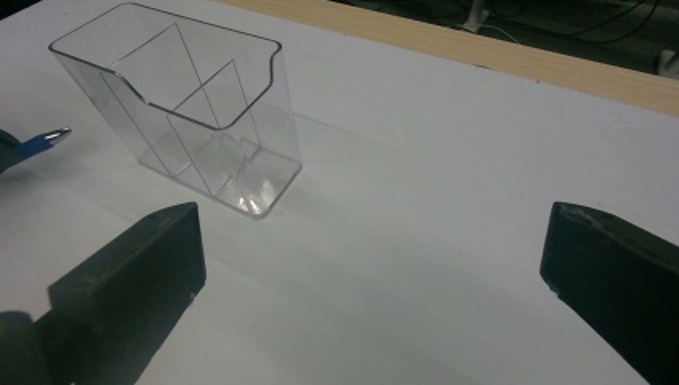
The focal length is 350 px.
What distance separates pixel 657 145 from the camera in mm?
266

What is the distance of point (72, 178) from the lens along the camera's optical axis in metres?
0.272

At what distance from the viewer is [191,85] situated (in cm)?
24.9

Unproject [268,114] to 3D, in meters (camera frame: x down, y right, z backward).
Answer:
(-0.044, -0.041, -0.201)

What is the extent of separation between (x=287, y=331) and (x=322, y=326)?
20 mm

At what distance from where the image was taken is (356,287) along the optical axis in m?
0.211

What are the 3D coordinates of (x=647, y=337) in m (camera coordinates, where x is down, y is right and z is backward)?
(0.026, 0.056, -0.062)

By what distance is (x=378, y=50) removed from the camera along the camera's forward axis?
0.357m

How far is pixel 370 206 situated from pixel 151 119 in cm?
14.8

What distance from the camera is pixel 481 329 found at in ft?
0.637

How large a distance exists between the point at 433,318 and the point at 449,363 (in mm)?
24

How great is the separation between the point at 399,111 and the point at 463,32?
0.186m

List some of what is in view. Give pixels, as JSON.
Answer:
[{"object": "organizer", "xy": [184, 113]}]

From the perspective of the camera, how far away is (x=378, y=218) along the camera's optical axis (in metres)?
0.239

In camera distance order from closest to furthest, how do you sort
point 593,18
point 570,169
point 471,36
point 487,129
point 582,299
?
point 582,299
point 570,169
point 487,129
point 471,36
point 593,18

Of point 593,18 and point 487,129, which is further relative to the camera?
point 593,18

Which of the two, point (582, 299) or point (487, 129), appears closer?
point (582, 299)

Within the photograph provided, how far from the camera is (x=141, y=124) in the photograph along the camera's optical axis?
211 mm
